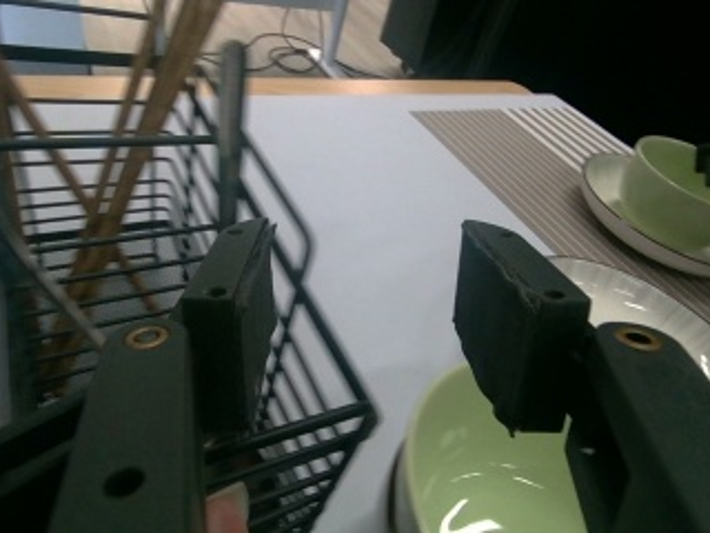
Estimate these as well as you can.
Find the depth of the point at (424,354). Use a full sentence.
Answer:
Relative to the camera, the point at (424,354) sits at a depth of 30.6 cm.
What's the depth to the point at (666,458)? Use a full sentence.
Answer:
The distance from the camera to the point at (666,458) comes out to 5.3 cm.
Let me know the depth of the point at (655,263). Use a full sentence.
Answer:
The point at (655,263) sits 45.2 cm from the camera.
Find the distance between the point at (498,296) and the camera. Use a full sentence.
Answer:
The image puts the point at (498,296) at a depth of 8.7 cm.
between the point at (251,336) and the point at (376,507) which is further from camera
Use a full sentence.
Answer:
As for the point at (251,336) and the point at (376,507), the farther away is the point at (376,507).
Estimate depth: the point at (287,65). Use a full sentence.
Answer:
Relative to the camera, the point at (287,65) sits at a depth of 214.5 cm.
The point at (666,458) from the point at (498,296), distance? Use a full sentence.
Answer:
The point at (666,458) and the point at (498,296) sit about 3.9 cm from each other.
